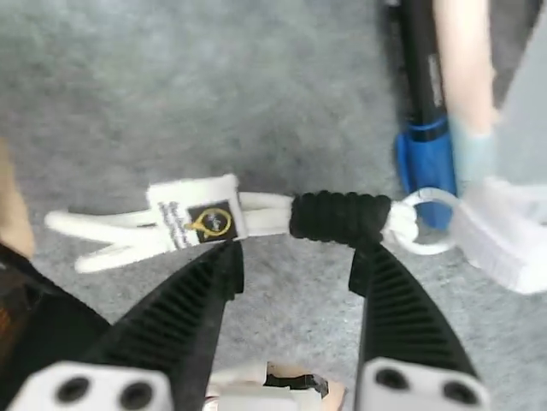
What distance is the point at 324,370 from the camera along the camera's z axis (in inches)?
8.77

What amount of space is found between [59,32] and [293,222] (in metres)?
0.091

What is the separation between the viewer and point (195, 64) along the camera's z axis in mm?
113

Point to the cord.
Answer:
(265, 204)

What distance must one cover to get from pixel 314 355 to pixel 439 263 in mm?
91

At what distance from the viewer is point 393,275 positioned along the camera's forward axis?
0.109 m

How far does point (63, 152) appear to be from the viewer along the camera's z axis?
13.6 centimetres

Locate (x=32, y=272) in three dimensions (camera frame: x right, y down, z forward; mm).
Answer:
(-109, 33, 179)

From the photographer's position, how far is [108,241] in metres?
0.157

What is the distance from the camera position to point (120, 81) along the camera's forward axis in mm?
118

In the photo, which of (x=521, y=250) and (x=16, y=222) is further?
(x=16, y=222)

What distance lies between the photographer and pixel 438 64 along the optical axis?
102 mm

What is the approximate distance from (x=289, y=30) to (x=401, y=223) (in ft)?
0.238

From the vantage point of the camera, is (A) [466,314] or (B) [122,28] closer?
(B) [122,28]

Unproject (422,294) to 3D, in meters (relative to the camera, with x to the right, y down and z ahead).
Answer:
(0.040, 0.024, 0.101)

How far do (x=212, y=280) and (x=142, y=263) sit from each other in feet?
0.231

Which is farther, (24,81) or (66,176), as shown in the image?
(66,176)

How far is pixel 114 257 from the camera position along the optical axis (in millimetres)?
160
